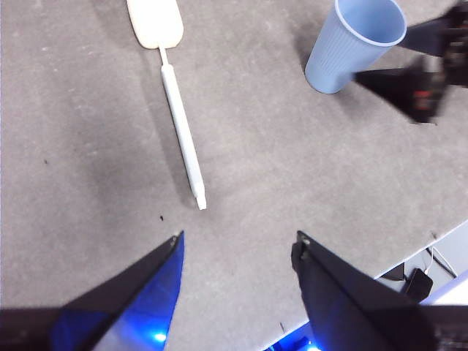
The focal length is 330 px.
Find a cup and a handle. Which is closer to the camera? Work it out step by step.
Cup: at (333, 65), depth ≈ 39.2 cm
Handle: at (186, 142), depth ≈ 34.9 cm
Compare the depths: 34.9 < 39.2
Closer: handle
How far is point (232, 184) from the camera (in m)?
0.36
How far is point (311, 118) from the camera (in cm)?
42.2
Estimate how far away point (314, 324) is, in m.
0.11
